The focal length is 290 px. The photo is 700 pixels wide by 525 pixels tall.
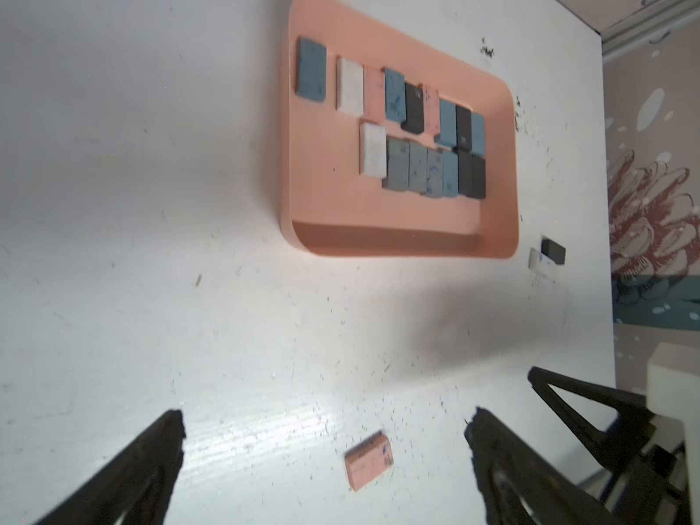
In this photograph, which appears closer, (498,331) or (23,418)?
(23,418)

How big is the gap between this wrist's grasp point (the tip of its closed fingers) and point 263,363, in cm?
14.6

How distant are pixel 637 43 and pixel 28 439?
966mm

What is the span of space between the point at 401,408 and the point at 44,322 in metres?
0.288

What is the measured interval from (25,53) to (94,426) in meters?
0.214

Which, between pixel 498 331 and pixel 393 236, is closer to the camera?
pixel 393 236

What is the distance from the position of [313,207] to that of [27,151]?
0.185m

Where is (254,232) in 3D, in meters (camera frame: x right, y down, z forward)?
(-0.076, -0.023, 0.226)

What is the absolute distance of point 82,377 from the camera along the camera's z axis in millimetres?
167

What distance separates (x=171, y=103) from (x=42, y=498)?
0.241 m

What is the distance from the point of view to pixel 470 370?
357 millimetres

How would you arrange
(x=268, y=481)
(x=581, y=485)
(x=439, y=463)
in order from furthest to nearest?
1. (x=581, y=485)
2. (x=439, y=463)
3. (x=268, y=481)

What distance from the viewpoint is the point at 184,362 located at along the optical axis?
19.7 cm

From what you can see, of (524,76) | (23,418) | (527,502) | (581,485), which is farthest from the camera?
(581,485)

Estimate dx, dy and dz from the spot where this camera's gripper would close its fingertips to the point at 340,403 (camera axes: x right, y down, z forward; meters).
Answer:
(-0.001, 0.068, 0.167)

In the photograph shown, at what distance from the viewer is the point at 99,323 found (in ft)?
0.564

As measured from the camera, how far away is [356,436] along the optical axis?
0.271 meters

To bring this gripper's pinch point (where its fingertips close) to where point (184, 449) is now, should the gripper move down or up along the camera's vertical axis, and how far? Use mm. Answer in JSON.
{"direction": "down", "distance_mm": 72}

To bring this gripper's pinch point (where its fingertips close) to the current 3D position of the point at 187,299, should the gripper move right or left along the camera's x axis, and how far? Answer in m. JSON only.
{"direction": "left", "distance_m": 0.107}

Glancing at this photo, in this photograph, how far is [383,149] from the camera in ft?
0.922

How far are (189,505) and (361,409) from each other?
147 mm

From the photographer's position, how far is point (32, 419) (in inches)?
6.08

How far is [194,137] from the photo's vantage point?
20.4 cm

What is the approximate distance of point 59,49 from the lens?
0.164m

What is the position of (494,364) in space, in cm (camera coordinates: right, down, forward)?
(17.5, 11.7, 38.1)

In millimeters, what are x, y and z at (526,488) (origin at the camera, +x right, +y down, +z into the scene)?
(41, 50, 75)

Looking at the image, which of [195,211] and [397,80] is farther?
[397,80]
